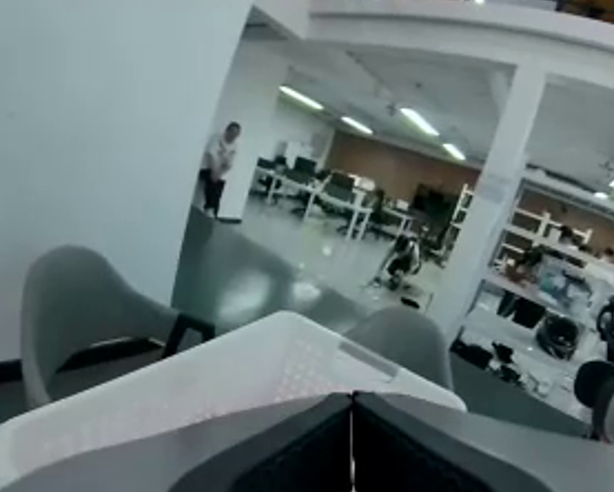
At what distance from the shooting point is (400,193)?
5.418 metres

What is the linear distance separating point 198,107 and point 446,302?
2.159 metres

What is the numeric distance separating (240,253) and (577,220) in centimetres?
530.4

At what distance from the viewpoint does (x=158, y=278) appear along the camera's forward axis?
1563 millimetres

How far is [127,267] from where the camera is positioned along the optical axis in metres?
1.417

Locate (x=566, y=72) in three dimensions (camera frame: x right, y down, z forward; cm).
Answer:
(186.7, -127.3, 181.9)

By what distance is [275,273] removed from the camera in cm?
359.0

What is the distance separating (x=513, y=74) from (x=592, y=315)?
200.0 centimetres

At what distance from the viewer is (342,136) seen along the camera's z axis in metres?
5.944

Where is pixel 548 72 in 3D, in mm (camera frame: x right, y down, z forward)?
(1762, -1291, 1899)

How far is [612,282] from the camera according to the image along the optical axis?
177.0cm

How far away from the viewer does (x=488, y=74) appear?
8.410 feet

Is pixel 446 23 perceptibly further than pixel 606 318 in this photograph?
Yes

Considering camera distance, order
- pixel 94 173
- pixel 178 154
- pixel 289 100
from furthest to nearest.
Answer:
pixel 289 100
pixel 178 154
pixel 94 173

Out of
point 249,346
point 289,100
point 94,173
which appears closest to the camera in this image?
point 249,346

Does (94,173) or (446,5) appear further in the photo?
(446,5)

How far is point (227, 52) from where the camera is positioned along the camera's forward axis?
1.341 meters

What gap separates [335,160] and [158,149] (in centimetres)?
501.4

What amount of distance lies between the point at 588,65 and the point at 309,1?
279.1 centimetres

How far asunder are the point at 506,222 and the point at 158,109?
2.436 metres

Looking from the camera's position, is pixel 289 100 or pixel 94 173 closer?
pixel 94 173

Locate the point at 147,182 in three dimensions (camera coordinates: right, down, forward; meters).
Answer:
(-0.670, -0.256, 1.343)

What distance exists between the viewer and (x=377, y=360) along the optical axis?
39.4cm
